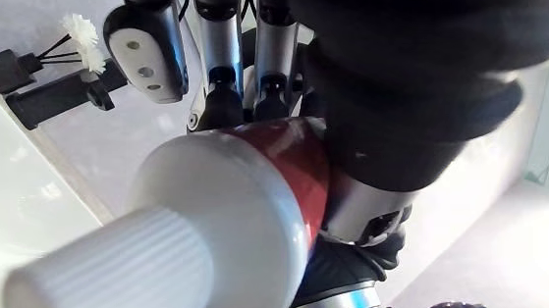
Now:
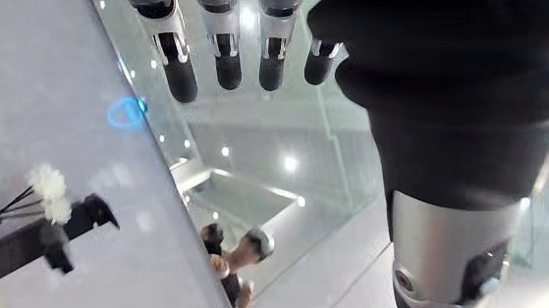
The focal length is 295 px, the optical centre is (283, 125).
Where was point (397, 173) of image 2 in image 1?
on the gripper
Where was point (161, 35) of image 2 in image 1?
on the gripper
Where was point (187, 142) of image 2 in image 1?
hidden
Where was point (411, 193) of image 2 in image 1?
on the gripper
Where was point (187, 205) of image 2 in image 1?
hidden
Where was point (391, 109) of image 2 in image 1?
on the gripper
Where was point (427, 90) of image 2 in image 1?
on the gripper
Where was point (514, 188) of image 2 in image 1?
on the gripper
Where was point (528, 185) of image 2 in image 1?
on the gripper
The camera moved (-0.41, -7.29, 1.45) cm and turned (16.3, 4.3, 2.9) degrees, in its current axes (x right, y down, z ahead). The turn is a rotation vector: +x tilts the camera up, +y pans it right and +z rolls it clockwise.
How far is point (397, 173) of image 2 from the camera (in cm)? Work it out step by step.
Match in image 1: it moves with the camera, so can't triangulate
Estimated depth ≈ 8.6 cm
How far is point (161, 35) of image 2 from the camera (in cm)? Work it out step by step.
Match in image 1: it moves with the camera, so can't triangulate
Estimated depth ≈ 13.3 cm
